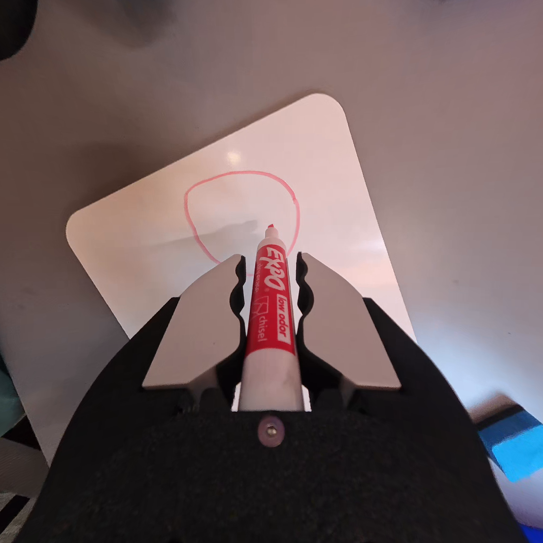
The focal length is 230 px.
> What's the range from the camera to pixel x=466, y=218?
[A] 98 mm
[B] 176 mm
B
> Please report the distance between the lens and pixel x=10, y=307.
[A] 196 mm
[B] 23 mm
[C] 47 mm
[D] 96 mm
A
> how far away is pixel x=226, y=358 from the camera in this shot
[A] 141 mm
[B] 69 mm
B
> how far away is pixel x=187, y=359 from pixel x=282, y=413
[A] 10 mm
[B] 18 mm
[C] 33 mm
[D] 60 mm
C
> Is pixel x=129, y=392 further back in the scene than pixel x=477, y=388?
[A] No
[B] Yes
A
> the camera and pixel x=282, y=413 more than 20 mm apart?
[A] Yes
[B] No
A
